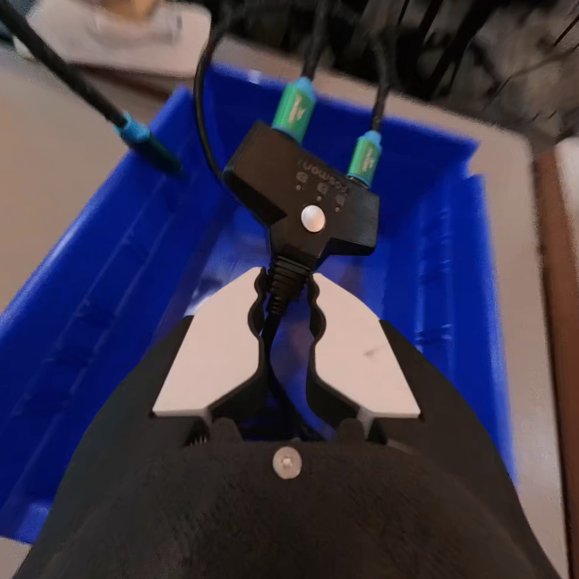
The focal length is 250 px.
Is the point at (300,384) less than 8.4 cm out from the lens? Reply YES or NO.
NO.

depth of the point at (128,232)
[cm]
Approximately 14.6 cm.

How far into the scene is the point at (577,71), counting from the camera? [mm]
Approximately 2045 mm.

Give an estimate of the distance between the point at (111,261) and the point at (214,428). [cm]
Approximately 12.5 cm.

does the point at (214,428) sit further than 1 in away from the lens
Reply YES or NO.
YES.

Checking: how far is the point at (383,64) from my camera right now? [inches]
Approximately 6.4 in.

